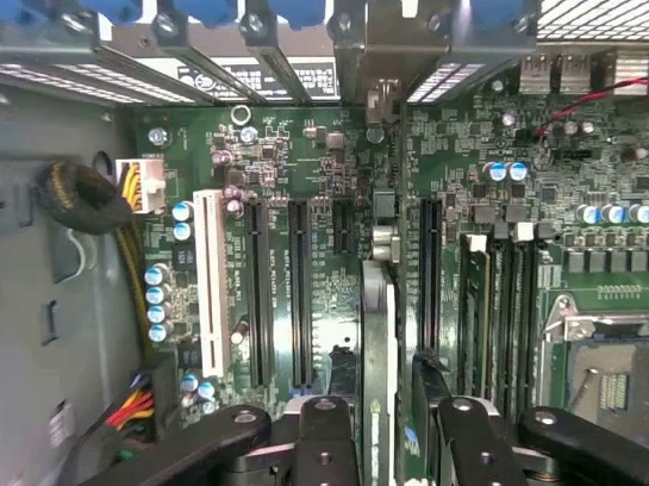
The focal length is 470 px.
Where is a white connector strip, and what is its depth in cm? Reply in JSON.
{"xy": [207, 276], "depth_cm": 21.2}
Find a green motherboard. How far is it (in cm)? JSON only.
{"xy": [329, 169], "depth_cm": 21.9}
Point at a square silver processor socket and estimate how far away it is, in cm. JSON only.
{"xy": [615, 372], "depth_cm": 23.4}
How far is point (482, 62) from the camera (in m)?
0.121
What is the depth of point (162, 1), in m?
0.102
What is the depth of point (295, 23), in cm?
10.2
